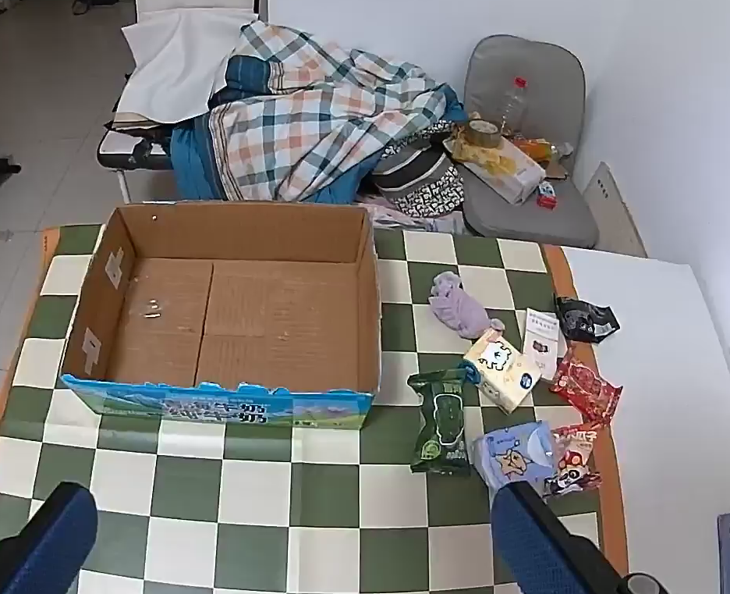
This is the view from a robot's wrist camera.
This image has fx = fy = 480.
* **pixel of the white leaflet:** (x=543, y=336)
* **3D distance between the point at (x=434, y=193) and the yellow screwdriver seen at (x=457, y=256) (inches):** Yellow screwdriver not found.
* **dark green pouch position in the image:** (x=440, y=426)
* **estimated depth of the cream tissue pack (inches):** 22.9
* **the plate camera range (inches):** No plate in view.
